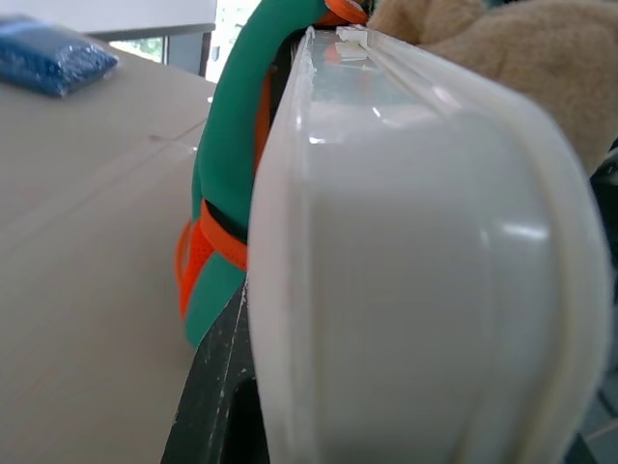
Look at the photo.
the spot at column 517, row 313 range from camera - 6 cm
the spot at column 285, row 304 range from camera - 6 cm
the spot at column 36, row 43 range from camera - 48 cm
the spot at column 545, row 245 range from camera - 7 cm
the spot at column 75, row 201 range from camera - 35 cm
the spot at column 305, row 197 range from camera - 7 cm
